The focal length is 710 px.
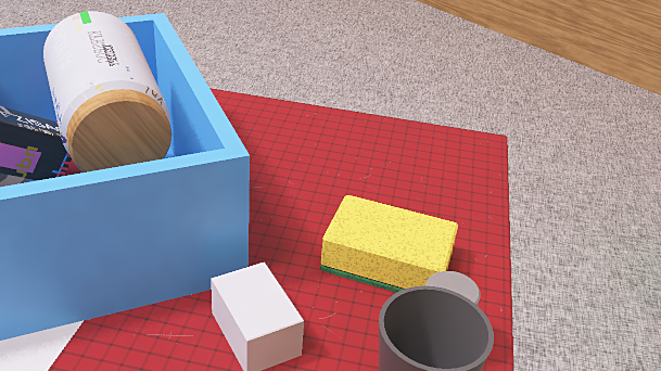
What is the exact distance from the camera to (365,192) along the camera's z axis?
0.670 m

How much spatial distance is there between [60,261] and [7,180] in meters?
0.171

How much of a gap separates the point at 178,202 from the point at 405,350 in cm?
18.4

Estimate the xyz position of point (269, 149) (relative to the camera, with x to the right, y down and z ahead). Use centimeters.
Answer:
(-6.2, -3.7, 71.8)

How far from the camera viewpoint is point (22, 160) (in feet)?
1.695

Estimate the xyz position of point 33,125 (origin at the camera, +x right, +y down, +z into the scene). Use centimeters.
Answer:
(-22.3, -4.5, 52.3)

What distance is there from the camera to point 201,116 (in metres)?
0.549

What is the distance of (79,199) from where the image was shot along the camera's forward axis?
45.6 cm

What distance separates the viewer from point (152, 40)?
676 millimetres

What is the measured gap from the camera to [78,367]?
1.588ft

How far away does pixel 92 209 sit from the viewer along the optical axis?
465 mm

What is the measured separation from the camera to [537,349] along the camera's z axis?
1.518 metres

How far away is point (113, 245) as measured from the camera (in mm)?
489

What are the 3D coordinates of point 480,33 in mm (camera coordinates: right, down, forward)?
(603, -615, 2848)
